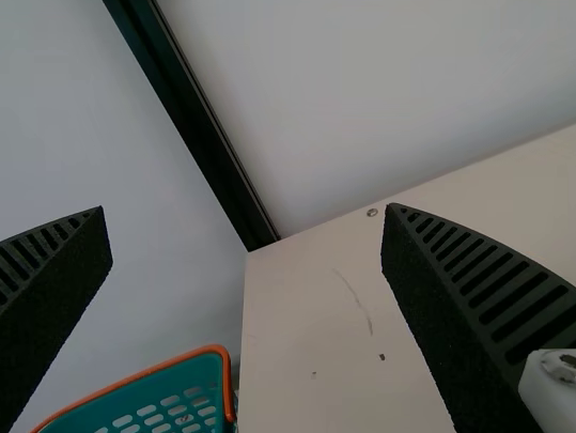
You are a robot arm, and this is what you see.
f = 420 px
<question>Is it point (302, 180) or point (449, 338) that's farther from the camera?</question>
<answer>Point (302, 180).</answer>
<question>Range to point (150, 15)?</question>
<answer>0.421 m.</answer>
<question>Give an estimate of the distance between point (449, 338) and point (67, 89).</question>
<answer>0.521 m.</answer>
